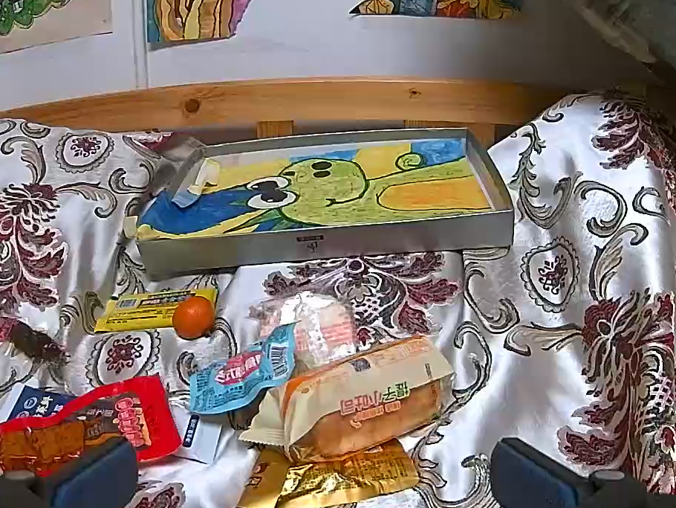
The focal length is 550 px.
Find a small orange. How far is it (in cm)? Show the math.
Location: (195, 314)
Edge pixels: (177, 334), (209, 302)
Span in the image = √((209 - 177)² + (334 - 302)²) = 45 px
Actual span ≈ 3.6 cm
Depth = focal length · actual span / span in the image = 550 · 3.6 / 45 = 44.0 cm
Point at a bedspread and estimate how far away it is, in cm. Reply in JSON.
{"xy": [640, 334], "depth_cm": 30.3}
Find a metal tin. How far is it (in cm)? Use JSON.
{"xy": [479, 230], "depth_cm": 46.7}
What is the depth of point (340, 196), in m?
0.60
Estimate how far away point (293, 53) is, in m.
0.70
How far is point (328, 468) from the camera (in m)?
0.32
